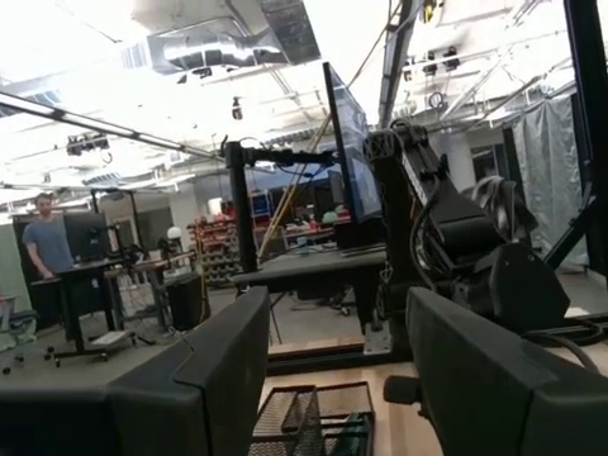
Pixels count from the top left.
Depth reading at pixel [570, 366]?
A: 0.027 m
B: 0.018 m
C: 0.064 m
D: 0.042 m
C: 0.064 m

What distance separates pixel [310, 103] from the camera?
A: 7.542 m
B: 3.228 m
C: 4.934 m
C: 4.934 m

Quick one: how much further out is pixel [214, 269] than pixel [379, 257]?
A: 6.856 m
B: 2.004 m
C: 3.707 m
C: 3.707 m

